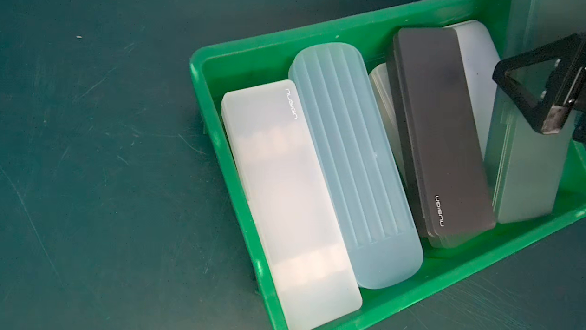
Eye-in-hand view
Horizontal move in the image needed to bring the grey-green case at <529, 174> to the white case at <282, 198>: left.
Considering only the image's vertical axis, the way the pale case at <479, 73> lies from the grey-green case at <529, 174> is up.
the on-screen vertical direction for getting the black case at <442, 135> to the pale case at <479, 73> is up
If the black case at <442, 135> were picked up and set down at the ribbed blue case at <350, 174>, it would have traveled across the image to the left.
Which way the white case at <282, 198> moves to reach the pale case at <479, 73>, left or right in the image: right.
